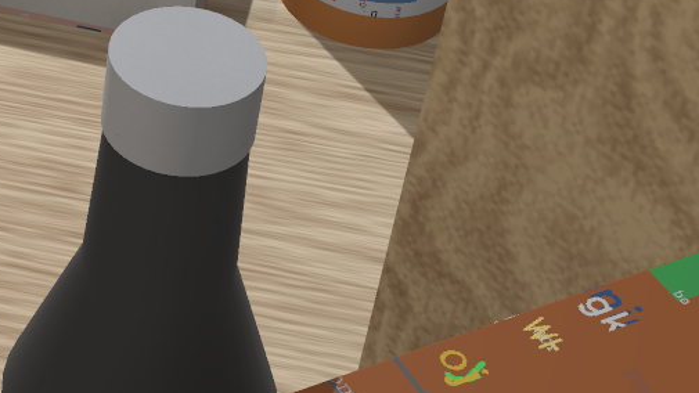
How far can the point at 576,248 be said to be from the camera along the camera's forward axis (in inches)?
20.87

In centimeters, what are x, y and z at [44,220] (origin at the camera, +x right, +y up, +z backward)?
(-10.1, -0.8, -68.1)

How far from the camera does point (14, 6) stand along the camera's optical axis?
759 millimetres

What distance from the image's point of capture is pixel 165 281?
1.328 ft

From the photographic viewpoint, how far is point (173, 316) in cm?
41.1

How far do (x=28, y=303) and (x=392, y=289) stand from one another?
132mm

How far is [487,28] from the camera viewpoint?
51.7cm

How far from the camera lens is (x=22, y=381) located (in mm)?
433

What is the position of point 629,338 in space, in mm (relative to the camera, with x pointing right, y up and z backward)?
(54, -27, -404)

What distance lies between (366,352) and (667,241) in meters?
0.126

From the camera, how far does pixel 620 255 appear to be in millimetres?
521

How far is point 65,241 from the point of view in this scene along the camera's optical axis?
2.217ft

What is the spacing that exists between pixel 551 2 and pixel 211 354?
0.136 meters

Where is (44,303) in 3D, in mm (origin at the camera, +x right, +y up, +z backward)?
(-64, -23, -434)

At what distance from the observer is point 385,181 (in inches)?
28.49
